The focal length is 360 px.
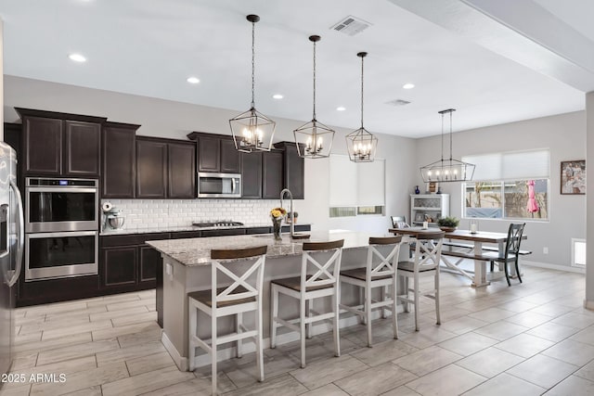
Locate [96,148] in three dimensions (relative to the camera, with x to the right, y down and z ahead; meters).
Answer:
(-2.72, -0.67, 4.92)

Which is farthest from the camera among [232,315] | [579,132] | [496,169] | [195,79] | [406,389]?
[496,169]

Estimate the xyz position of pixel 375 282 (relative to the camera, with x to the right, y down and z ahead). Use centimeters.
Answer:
(75, 80, 346)

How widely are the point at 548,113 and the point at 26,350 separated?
8.50 metres

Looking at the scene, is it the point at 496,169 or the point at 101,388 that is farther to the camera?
the point at 496,169

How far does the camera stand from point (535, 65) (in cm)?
364

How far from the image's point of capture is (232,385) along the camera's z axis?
267 cm

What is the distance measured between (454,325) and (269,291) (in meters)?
2.08

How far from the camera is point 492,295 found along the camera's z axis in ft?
17.0

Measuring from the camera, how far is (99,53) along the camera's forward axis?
411cm

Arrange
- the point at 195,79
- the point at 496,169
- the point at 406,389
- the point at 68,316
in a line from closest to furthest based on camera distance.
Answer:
the point at 406,389 → the point at 68,316 → the point at 195,79 → the point at 496,169

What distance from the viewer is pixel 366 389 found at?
2.61 meters

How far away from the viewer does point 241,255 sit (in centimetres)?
258

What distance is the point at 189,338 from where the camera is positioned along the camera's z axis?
288 centimetres

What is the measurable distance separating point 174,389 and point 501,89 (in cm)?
559

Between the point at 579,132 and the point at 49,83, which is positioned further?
the point at 579,132

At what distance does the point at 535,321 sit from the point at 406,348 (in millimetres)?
1839

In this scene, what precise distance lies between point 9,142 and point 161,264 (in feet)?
9.30

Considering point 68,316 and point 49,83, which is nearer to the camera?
point 68,316

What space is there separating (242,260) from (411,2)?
220 cm

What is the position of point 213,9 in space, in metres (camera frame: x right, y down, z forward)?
(-0.73, -1.65, 3.18)

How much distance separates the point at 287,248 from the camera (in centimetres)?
342

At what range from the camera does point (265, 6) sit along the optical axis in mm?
3115
